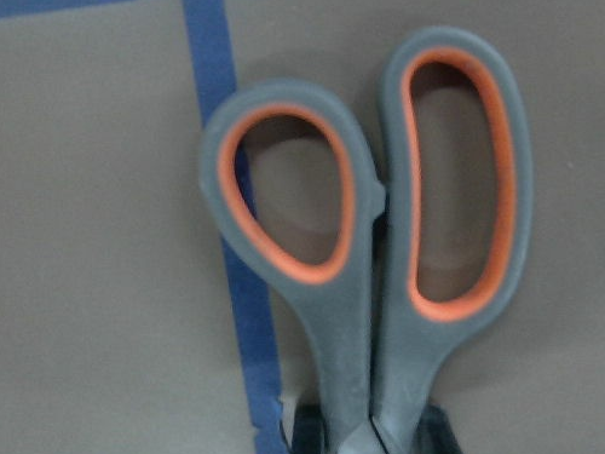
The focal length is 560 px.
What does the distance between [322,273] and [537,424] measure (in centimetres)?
7.5

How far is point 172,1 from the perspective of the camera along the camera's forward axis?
0.444 feet

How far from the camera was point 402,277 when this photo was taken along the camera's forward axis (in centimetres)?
13.6

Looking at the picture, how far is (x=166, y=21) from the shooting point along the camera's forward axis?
0.136 meters

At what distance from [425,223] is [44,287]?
99 millimetres

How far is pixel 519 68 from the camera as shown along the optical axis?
5.34 inches

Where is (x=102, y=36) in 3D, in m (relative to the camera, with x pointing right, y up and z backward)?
(-0.048, 0.045, -0.137)

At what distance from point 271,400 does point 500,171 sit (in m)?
0.085

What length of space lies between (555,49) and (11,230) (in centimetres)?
14.2

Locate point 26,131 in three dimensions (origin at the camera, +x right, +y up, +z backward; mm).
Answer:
(-68, 23, -141)

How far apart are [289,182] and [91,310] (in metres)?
0.061

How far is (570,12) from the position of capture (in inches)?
5.25

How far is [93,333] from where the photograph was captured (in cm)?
14.8

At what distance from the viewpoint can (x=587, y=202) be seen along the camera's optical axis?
14.0 cm

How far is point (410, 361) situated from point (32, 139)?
0.108m

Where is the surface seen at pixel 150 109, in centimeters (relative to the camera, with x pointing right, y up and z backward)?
(-3.7, 2.9, -13.9)

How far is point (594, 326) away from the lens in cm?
14.5

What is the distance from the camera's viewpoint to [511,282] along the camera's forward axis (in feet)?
0.455
